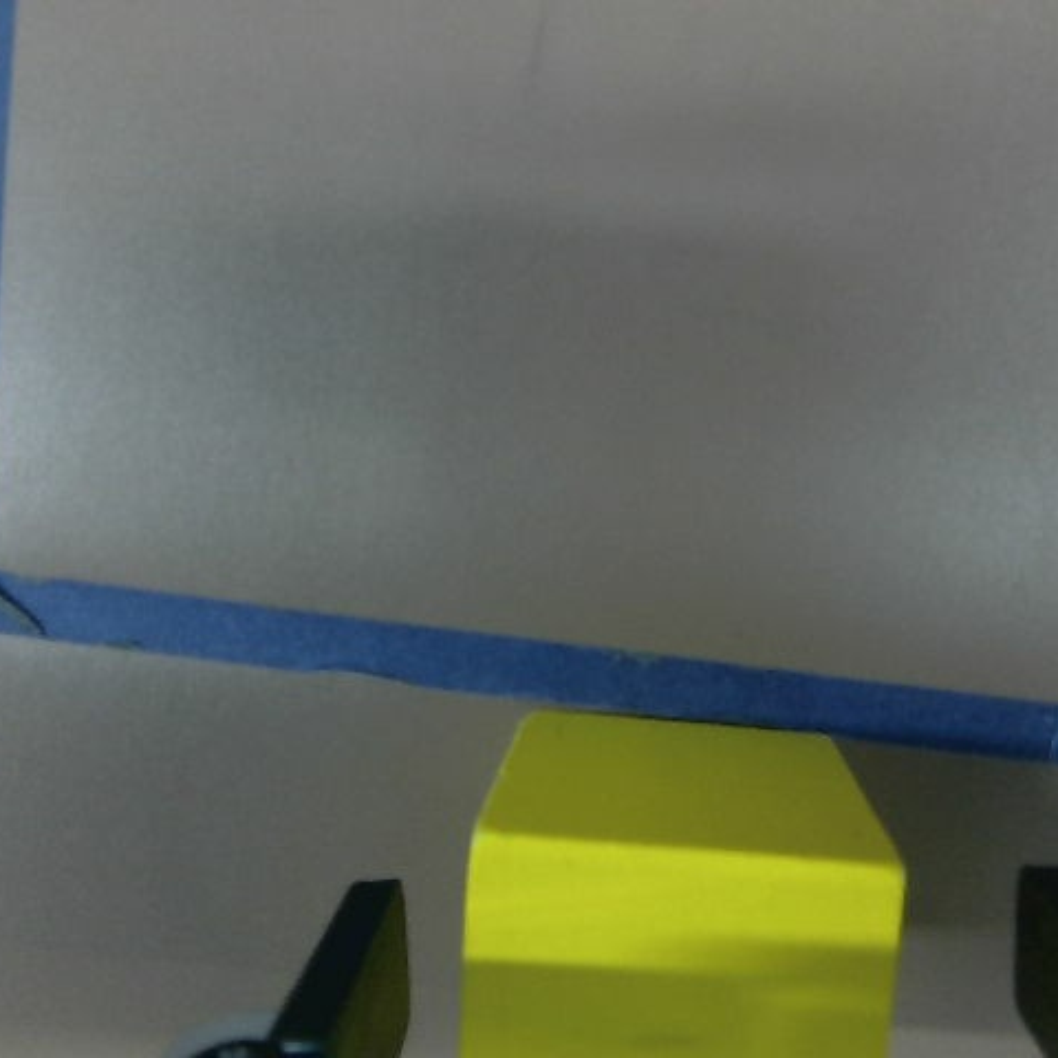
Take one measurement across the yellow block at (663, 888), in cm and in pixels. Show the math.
Actual size ≈ 5.2 cm
Opposite edges: (465, 883), (904, 895)
Apparent size = √((904 - 465)² + (895 - 883)²) = 439 px
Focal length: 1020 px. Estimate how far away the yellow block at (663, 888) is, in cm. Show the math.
Depth = focal length × actual size / apparent size = 1020 × 5.2 / 439 = 12.1 cm
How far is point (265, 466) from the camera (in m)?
0.170
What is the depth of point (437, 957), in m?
0.178
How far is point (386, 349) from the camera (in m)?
0.169
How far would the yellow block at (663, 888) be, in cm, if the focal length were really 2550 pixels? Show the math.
Depth = focal length × actual size / apparent size = 2550 × 5.2 / 439 = 30.2 cm
